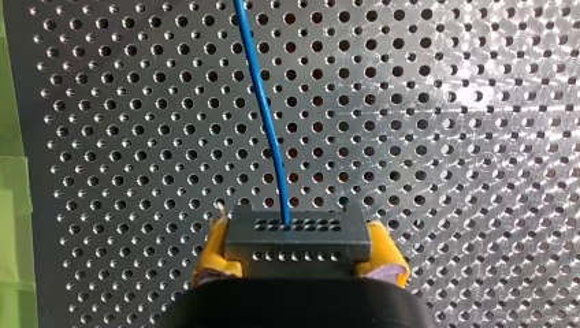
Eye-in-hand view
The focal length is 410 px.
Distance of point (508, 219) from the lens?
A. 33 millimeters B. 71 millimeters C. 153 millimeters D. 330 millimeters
D.

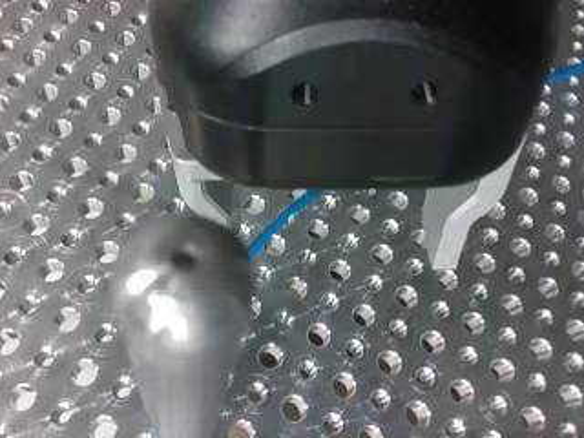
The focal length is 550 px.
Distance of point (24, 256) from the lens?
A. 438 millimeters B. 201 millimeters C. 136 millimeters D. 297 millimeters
B.

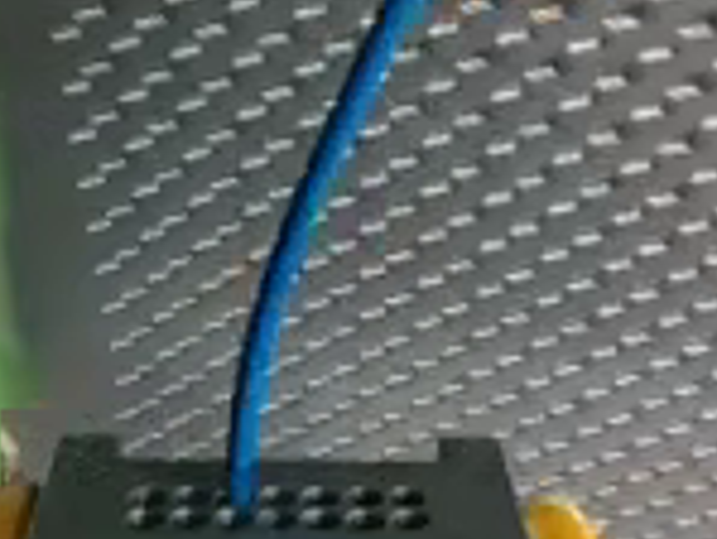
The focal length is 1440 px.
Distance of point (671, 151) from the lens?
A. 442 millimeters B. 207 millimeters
A.

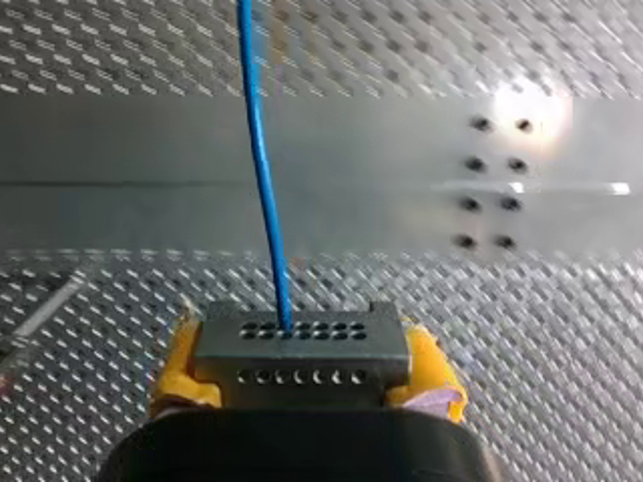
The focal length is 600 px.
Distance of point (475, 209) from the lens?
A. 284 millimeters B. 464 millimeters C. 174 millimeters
B.

